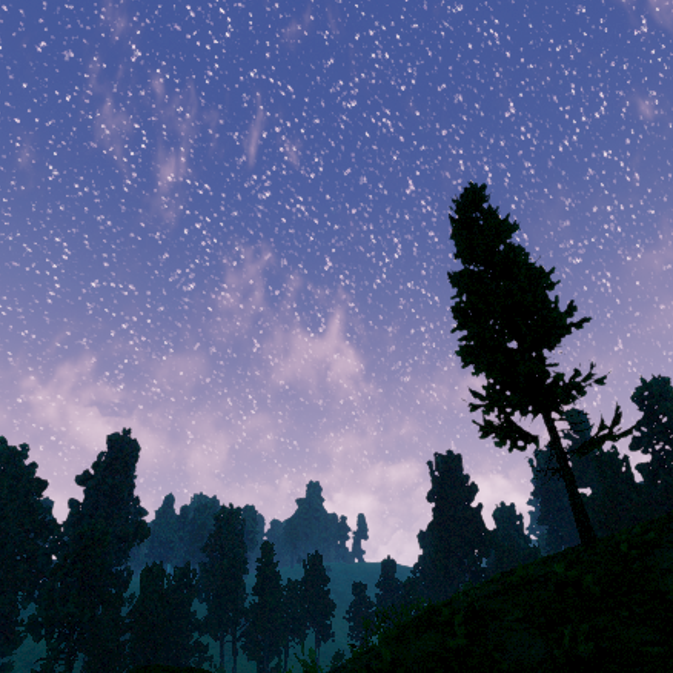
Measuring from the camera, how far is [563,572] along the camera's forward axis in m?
10.2

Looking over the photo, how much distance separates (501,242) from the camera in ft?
70.5

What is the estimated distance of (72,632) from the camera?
3143 inches

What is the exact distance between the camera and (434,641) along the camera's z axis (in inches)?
377

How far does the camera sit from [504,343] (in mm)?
17893

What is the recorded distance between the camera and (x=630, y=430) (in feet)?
49.9

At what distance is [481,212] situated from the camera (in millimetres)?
23401

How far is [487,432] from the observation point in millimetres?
17091
